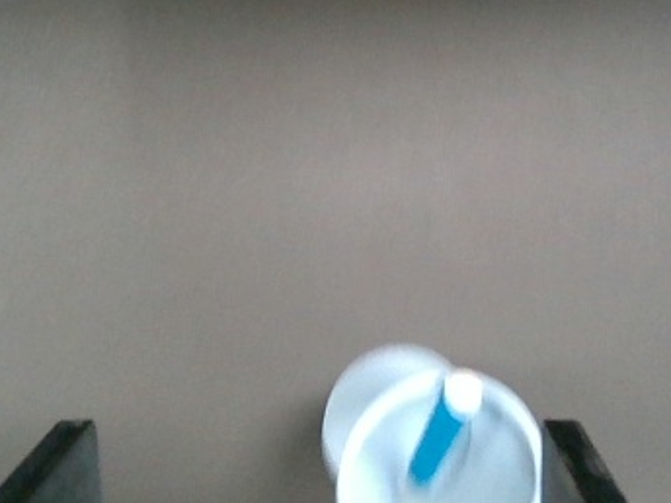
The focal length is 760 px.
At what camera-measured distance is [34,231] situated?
38.8cm

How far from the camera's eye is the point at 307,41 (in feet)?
1.331

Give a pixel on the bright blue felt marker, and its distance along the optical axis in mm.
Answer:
[437,437], 353 mm

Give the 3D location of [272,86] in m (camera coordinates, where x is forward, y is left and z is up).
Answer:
(0.404, 0.034, 0.089)

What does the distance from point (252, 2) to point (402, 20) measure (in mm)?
84

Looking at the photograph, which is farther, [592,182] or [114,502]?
[592,182]

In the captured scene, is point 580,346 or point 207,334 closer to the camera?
point 207,334

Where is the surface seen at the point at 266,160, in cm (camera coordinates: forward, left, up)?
(40.4, 3.7, 4.9)

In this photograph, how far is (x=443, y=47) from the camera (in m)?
0.416

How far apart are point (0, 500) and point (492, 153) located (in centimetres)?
34.2

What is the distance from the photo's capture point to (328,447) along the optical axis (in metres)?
0.399

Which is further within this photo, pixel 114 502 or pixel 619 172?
pixel 619 172

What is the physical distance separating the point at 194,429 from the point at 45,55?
0.209 meters

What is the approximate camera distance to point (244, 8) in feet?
1.315

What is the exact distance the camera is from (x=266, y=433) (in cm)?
40.6

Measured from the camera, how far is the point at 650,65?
1.424ft

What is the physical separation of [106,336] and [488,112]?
239 mm

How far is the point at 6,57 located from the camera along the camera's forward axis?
38.5 centimetres
